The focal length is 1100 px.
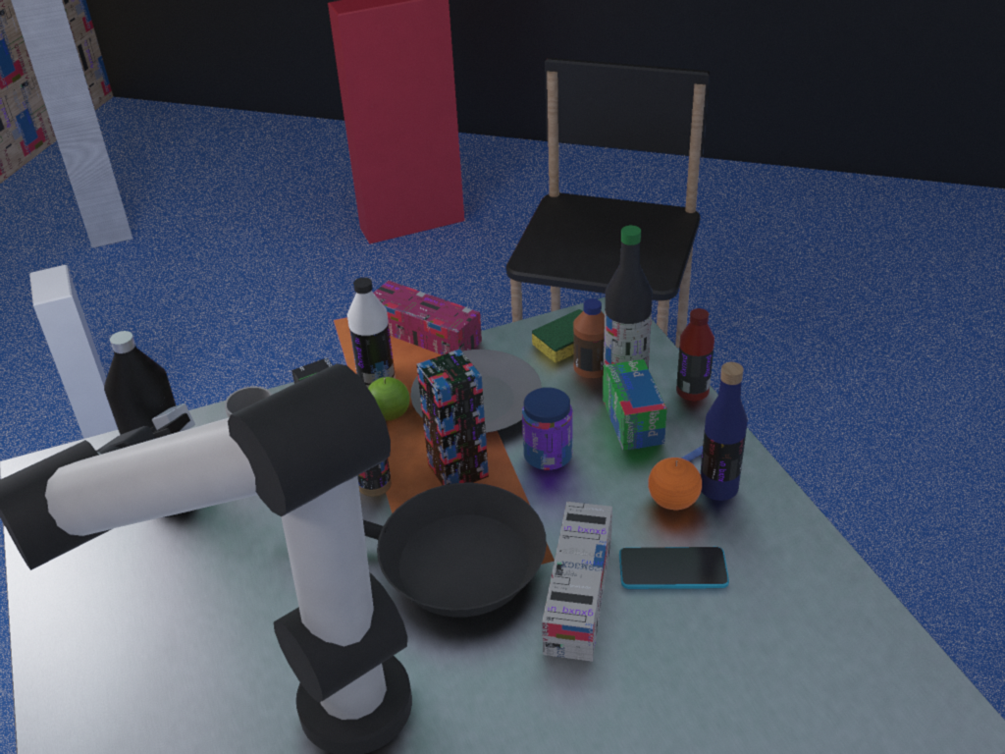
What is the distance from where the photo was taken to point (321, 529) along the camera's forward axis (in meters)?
1.11

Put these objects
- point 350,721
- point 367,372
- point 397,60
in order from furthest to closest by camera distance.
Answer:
point 397,60 > point 367,372 > point 350,721

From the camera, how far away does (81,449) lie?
50.29 inches

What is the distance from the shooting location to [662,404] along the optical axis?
1714 millimetres

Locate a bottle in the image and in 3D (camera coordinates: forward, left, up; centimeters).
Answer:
[695, 357], at (177.8, -31.3, 3.1)

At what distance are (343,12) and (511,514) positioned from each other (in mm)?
2140

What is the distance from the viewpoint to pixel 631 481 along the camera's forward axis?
169.4 centimetres

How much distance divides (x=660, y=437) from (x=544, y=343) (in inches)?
11.85

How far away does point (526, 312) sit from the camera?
3.41 m

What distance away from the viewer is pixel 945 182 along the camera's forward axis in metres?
3.91

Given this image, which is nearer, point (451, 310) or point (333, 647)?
point (333, 647)

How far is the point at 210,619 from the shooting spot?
152.1 cm

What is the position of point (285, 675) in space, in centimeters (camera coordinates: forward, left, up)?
(144.2, 28.6, -39.3)

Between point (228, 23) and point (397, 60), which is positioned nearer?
point (397, 60)

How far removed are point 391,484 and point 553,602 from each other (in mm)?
389

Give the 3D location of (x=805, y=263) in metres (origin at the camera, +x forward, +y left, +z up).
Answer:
(3.554, -0.981, 0.367)

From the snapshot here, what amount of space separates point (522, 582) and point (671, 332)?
1878mm

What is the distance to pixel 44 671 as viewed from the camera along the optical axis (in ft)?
4.80
